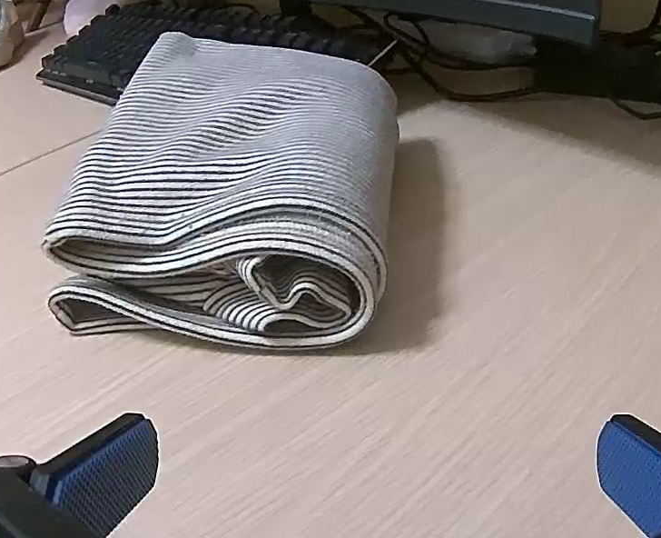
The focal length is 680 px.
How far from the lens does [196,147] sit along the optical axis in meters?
0.303

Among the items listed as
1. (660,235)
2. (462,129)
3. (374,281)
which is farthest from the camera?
(462,129)

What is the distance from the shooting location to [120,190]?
11.25 inches

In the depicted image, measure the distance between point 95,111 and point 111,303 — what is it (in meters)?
0.354

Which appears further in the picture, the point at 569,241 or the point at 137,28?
the point at 137,28

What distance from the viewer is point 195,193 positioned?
287 mm

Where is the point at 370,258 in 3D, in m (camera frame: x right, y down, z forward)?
(0.015, -0.004, 0.261)

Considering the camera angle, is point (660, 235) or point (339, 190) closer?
point (339, 190)

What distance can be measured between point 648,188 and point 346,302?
20.9 centimetres

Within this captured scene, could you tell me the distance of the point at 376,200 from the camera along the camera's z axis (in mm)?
285

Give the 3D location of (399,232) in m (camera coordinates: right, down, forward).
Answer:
(0.036, -0.019, 0.349)

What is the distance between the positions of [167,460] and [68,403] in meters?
0.060

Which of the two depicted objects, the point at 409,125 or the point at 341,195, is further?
the point at 409,125

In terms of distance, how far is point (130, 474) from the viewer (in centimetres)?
11.7

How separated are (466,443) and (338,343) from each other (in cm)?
7.4

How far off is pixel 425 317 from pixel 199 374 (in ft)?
0.321

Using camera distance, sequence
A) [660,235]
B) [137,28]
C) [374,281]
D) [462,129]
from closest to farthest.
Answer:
1. [374,281]
2. [660,235]
3. [462,129]
4. [137,28]

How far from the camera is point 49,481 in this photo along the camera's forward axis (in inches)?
3.63

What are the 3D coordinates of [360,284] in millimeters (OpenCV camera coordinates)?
(11, 6, 255)

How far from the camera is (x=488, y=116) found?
1.527ft

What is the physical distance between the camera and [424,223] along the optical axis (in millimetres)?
353

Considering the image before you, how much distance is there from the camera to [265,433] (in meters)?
0.243

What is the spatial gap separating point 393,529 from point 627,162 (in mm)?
289
